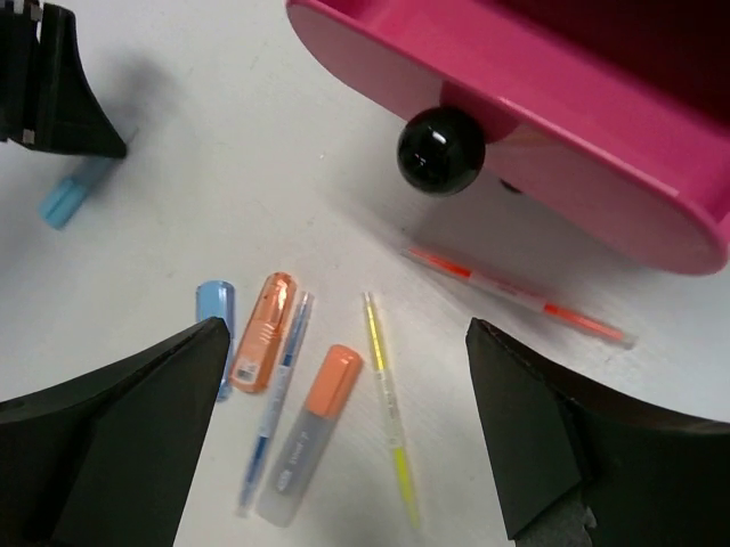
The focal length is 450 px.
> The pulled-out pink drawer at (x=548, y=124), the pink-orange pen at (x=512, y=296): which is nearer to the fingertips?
the pulled-out pink drawer
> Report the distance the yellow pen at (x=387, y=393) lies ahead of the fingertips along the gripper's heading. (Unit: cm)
4.2 centimetres
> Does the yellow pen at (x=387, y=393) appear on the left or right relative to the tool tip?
right
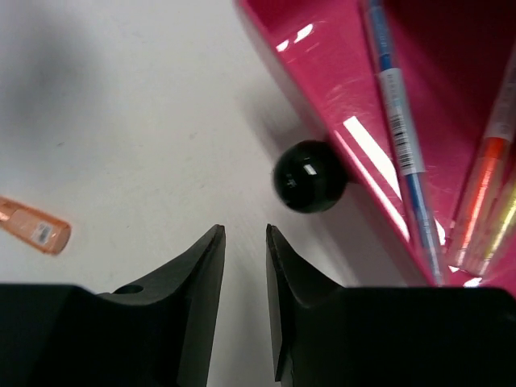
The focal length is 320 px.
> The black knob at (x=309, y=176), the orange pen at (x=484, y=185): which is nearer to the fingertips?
the black knob
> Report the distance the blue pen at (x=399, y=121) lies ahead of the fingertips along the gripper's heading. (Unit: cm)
3.1 centimetres
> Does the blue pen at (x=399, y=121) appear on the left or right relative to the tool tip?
right
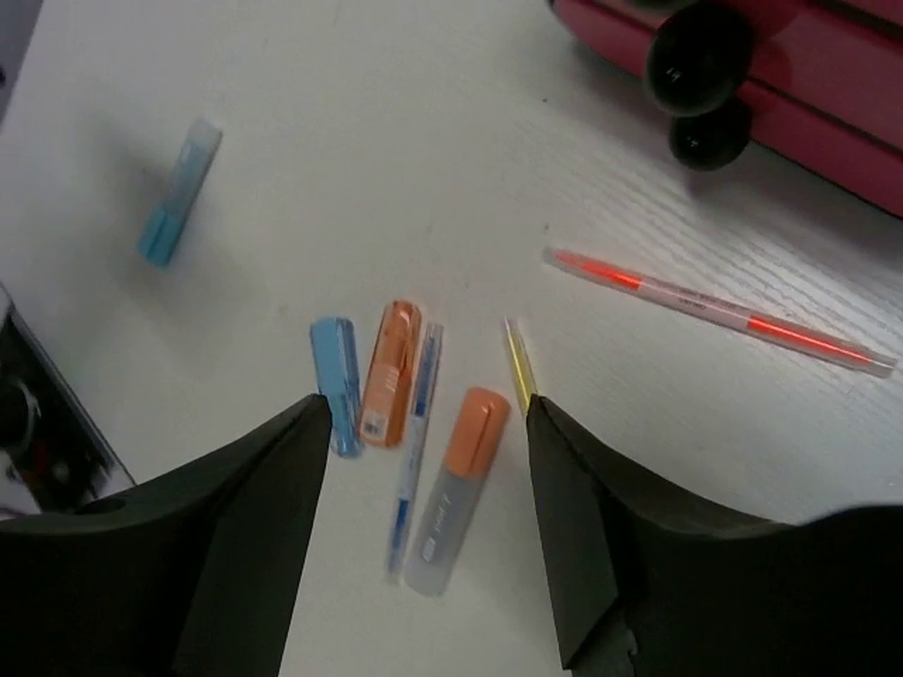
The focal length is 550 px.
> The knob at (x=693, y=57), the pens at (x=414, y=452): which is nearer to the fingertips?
the knob
